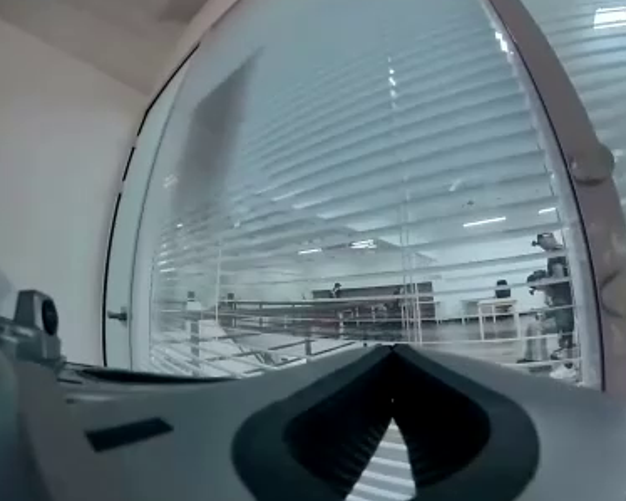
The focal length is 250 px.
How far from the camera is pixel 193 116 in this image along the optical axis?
81.2 centimetres

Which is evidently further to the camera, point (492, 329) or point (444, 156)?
point (444, 156)

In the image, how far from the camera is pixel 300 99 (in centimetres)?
41.2

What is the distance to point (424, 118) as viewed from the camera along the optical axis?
24.6cm

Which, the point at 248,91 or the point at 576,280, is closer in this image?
the point at 576,280

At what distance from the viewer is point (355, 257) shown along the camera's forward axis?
0.290 metres

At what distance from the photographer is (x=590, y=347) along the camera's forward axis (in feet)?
0.374

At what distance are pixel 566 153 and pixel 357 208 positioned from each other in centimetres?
22.4

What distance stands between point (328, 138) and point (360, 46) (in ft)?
0.597

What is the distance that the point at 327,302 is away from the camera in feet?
1.022

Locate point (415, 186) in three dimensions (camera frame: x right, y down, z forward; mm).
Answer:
(107, -67, 245)

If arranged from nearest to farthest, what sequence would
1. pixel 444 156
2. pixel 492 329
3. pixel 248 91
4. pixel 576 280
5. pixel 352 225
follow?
pixel 576 280 → pixel 492 329 → pixel 444 156 → pixel 352 225 → pixel 248 91

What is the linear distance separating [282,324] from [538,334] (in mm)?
310

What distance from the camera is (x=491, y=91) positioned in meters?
0.192

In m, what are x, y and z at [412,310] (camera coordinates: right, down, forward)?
(0.095, 0.061, 0.233)

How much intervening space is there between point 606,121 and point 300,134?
1.327 ft

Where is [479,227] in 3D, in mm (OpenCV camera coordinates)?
(148, -20, 193)

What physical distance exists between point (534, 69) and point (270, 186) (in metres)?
0.395

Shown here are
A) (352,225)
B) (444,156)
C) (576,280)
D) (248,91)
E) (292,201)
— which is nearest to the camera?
(576,280)

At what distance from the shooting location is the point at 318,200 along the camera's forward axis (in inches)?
13.46

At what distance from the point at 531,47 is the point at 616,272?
233 mm

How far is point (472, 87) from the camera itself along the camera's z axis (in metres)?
0.207

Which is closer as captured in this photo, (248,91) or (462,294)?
(462,294)
